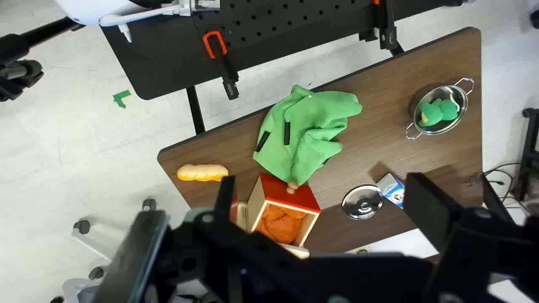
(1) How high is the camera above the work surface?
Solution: It's 53 centimeters up.
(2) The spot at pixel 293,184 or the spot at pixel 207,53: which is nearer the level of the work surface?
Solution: It's the spot at pixel 207,53.
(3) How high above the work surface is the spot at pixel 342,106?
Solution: It's 5 centimeters up.
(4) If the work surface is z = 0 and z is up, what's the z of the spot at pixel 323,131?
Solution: It's 4 centimeters up.
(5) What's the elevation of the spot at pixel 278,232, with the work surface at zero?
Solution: It's 8 centimeters up.
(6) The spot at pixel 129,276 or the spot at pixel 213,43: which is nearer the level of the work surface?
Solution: The spot at pixel 213,43 is lower.
